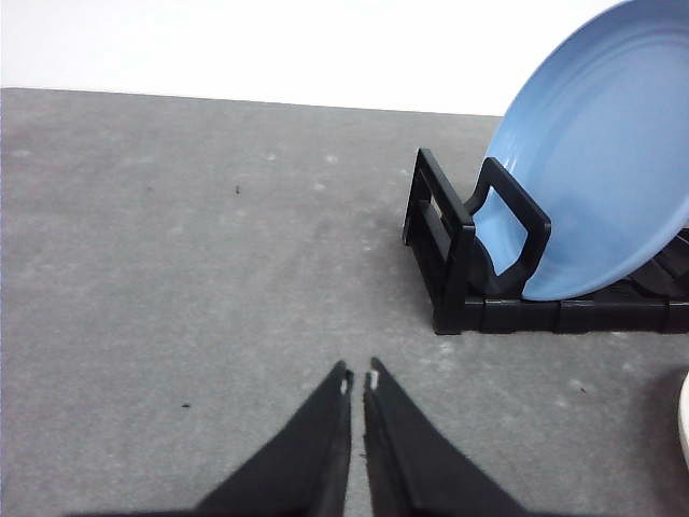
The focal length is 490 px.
[INFO] the blue plate at pixel <603, 162>–the black rack at pixel <452, 269> distance: 12.8 cm
[INFO] deeper object, the blue plate at pixel <603, 162> vs the point at <45, 231>: The point at <45, 231>
[INFO] Distance (the point at <99, 65>, the point at <207, 101>): 14.4 cm
[INFO] the black rack at pixel <452, 269> distance to camera: 29.5 cm
[INFO] the point at <207, 101> vs the point at <190, 313> nearer: The point at <190, 313>
